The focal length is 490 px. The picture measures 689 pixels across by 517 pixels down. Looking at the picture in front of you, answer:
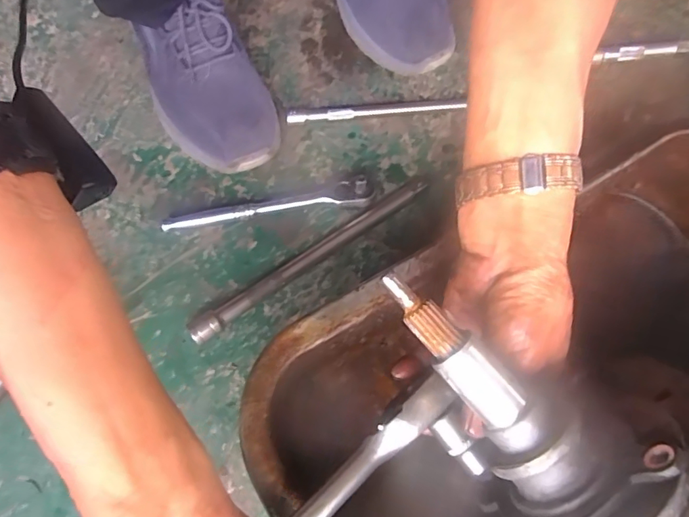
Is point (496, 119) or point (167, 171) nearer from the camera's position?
point (496, 119)

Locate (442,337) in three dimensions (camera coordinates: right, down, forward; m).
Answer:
(0.049, 0.040, 0.252)

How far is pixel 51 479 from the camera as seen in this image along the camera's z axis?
36.8 centimetres

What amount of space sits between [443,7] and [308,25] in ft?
0.450

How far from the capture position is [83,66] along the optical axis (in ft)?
1.570

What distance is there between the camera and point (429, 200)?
1.524ft

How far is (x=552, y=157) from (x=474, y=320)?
0.332ft

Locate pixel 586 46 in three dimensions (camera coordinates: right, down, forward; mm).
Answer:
(126, -110, 268)

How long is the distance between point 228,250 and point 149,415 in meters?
0.232

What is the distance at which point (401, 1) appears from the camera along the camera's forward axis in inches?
19.04

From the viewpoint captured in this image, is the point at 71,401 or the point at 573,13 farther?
the point at 573,13

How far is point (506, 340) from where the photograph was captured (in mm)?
278

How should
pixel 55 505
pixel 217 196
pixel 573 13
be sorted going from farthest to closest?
pixel 217 196, pixel 55 505, pixel 573 13

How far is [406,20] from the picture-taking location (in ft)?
1.596

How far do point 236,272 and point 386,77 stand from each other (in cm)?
25.5

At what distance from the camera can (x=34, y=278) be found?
20.6 centimetres

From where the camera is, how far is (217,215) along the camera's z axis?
0.433 meters

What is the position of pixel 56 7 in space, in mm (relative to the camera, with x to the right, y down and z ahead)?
(-309, -270, 503)

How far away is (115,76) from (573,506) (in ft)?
1.677

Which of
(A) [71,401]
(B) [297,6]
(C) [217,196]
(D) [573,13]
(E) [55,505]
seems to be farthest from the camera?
(B) [297,6]

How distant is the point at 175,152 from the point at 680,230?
46.4 centimetres

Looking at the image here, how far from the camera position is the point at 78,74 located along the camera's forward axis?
1.552 ft

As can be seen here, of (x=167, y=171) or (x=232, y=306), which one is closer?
(x=232, y=306)
